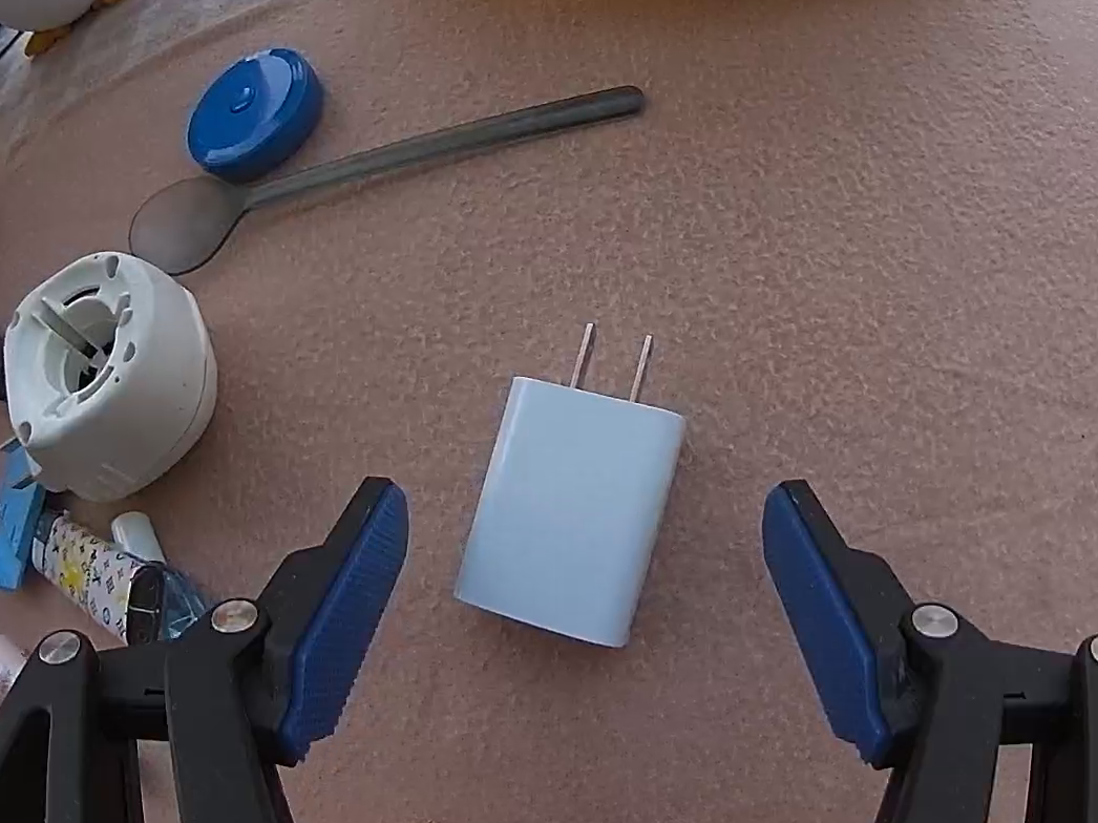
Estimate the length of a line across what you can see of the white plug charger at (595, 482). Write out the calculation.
True size ≈ 3.4 cm
Edge pixels: (492, 453), (664, 502)
Apparent size = √((664 − 492)² + (502 − 453)²) = 179 px
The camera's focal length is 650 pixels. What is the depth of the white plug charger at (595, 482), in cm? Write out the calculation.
Depth = focal length × true size / apparent size = 650 × 3.4 / 179 = 12.3 cm
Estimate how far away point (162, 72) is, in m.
0.223
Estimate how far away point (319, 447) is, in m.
0.152
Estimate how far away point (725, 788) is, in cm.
11.1
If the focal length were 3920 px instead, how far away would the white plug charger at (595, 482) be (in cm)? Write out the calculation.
Depth = focal length × true size / apparent size = 3920 × 3.4 / 179 = 74.5 cm
